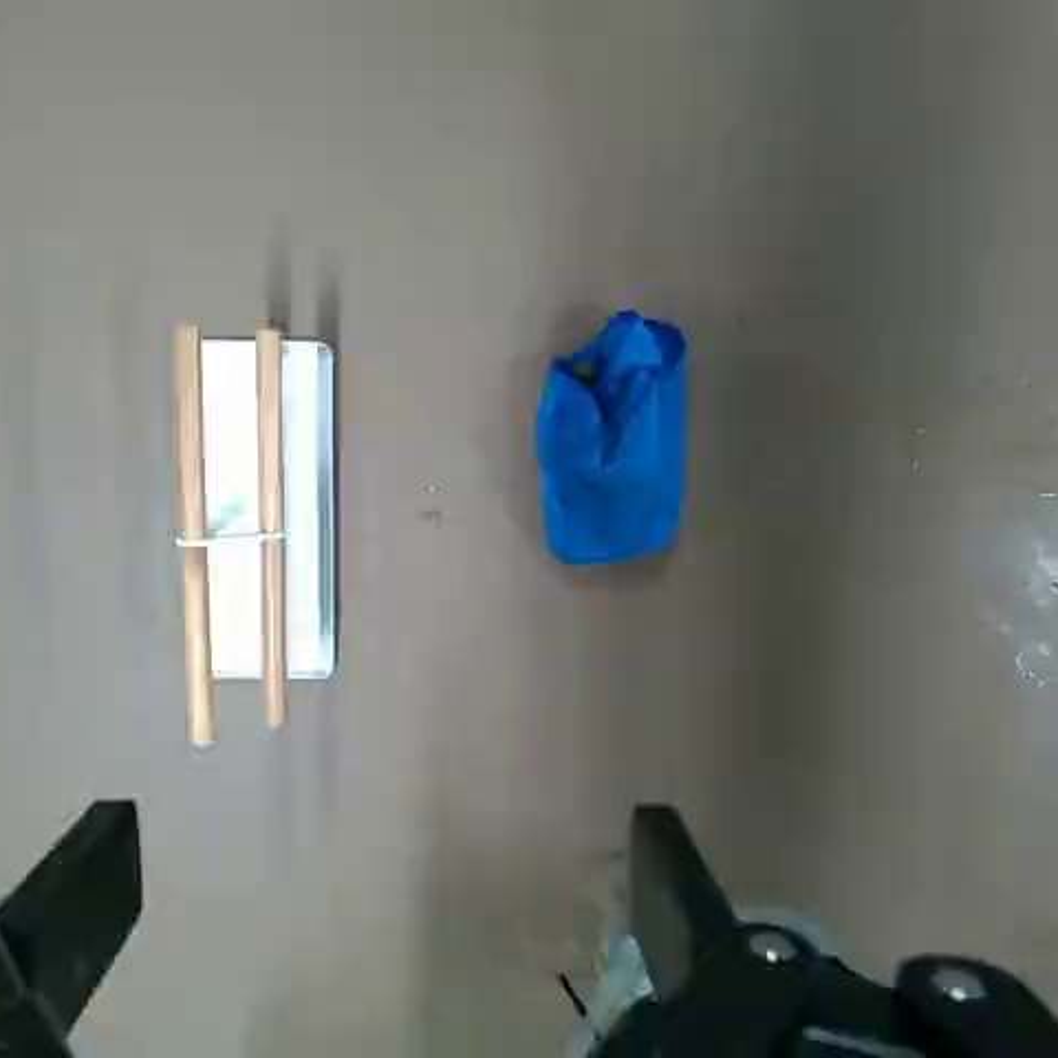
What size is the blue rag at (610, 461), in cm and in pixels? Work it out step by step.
Actual size ≈ 16.3 cm
Edges: (610, 322), (610, 560)
Apparent size = 560 − 322 = 238 px
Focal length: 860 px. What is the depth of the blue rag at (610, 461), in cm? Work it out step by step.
Distance from the camera = focal length × actual size / apparent size = 860 × 16.3 / 238 = 58.9 cm
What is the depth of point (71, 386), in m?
0.60
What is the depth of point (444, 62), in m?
0.57
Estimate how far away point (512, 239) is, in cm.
58.9
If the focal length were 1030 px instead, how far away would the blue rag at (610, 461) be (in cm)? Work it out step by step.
Distance from the camera = focal length × actual size / apparent size = 1030 × 16.3 / 238 = 70.5 cm
